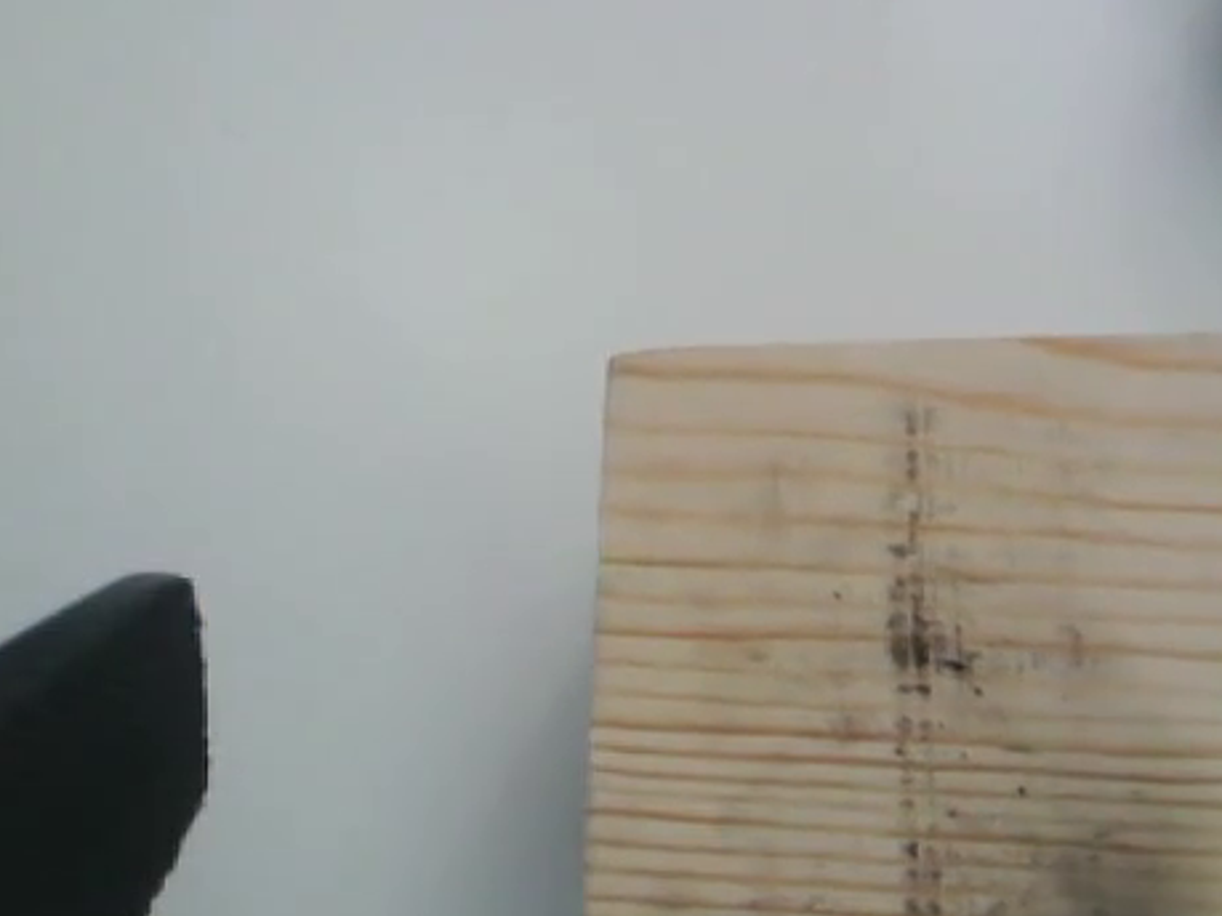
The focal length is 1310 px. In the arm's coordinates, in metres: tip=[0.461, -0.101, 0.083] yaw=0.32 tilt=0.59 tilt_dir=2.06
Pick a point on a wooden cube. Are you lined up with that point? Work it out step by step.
Wooden cube: pixel (935, 560)
Spot straight below the gripper: (761, 702)
Offset right in the picture ≈ 0.020 m
Offset up in the picture ≈ 0.016 m
Picture right, in the arm's axes = (cos(yaw), sin(yaw)) = (cos(0.32), sin(0.32)) = (0.949, 0.315)
Picture up, in the arm's axes = (-sin(yaw), cos(yaw)) = (-0.315, 0.949)
Move = offset right × picture right + offset up × picture up = 0.020 × (0.949, 0.315) + 0.016 × (-0.315, 0.949) = (0.014, 0.021) m
Target = tip + move = (0.461, -0.101) + (0.014, 0.021) = (0.475, -0.080) m
Length of the move = √(0.014² + 0.021²) = 0.025 m
Lined up (within 0.02 m)? 0.025 ≥ 0.02, so no
